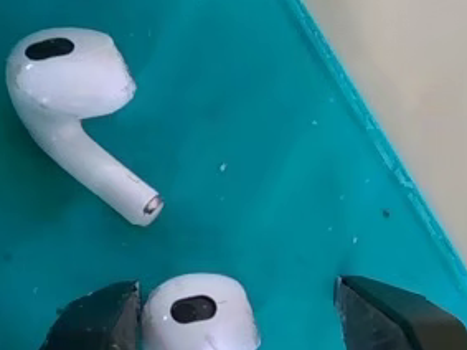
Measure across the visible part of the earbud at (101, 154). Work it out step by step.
Real span ≈ 3.3 cm
Endpoints: (44, 30), (133, 224)
Span in the image = √((133 - 44)² + (224 - 30)²) = 213 px
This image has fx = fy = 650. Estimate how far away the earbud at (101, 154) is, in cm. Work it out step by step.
Depth = focal length × real span / span in the image = 650 × 3.3 / 213 = 10.1 cm
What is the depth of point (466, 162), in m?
0.123
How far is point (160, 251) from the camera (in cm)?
11.4
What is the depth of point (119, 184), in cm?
10.6
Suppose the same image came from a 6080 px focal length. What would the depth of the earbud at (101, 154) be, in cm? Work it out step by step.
Depth = focal length × real span / span in the image = 6080 × 3.3 / 213 = 94.2 cm
